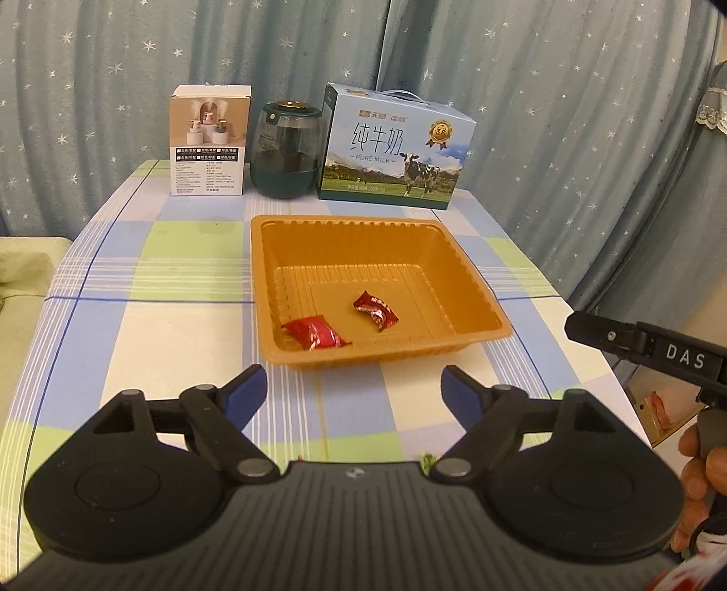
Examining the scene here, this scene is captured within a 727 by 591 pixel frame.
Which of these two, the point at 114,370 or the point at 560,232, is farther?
the point at 560,232

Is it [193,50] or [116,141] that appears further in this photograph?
[116,141]

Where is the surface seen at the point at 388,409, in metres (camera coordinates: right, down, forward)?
(0.034, 0.122, 0.325)

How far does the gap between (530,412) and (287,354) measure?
8.63 inches

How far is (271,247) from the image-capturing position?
41.7 centimetres

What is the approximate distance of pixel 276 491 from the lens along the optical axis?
5.3cm

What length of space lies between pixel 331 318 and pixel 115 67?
2.422ft

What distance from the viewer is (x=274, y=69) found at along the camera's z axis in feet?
2.142

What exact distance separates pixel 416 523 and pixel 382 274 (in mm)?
433

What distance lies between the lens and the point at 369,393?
13.18 inches

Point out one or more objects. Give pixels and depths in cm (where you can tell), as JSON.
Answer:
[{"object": "milk carton", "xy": [395, 150], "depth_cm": 57.8}, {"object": "dark glass jar", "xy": [286, 157]}, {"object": "small box", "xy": [209, 141], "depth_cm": 48.6}, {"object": "tablecloth", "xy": [181, 336], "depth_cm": 33.1}, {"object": "orange tray", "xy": [477, 318], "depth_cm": 39.6}]

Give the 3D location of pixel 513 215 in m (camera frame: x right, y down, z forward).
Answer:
(0.518, -0.236, 1.003)

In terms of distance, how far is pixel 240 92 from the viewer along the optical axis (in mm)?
467

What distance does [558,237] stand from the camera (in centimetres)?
110.7

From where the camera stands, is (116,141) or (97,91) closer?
(97,91)

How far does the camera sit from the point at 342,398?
0.324 m

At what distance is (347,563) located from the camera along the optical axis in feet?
0.123

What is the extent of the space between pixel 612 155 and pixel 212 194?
4.034 feet
